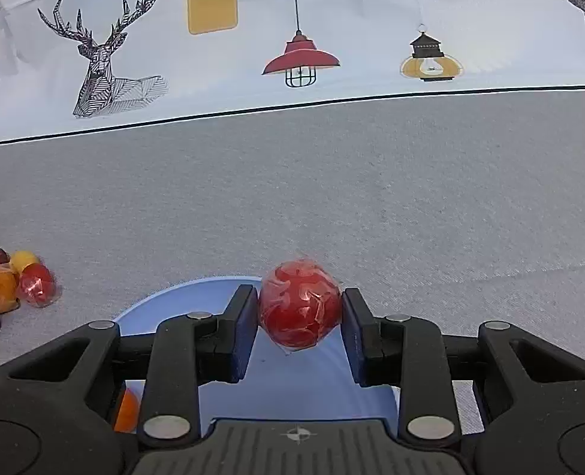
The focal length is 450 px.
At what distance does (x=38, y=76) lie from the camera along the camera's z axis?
519 mm

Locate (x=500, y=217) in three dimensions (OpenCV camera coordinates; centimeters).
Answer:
(15.1, -1.2, 30.3)

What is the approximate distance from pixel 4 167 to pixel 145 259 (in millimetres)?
260

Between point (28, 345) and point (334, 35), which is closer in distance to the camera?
point (28, 345)

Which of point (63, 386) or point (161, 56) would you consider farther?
point (161, 56)

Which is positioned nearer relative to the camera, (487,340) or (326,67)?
(487,340)

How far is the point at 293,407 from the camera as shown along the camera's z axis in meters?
0.241

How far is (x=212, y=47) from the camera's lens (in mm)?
471

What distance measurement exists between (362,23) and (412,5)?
60 mm

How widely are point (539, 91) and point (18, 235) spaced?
20.64 inches

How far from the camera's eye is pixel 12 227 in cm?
37.6

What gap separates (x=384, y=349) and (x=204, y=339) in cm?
4.2

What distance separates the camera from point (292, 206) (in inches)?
13.52

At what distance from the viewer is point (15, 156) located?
44.6cm

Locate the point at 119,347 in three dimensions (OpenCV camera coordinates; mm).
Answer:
(-37, 24, 90)

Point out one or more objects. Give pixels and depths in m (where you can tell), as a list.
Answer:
- wrapped red fruit (299, 312): 0.137 m
- orange fruit (126, 411)
- blue plate (184, 300)
- grey cloth (484, 198): 0.316 m

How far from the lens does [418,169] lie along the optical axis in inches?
13.54

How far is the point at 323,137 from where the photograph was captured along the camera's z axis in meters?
0.386
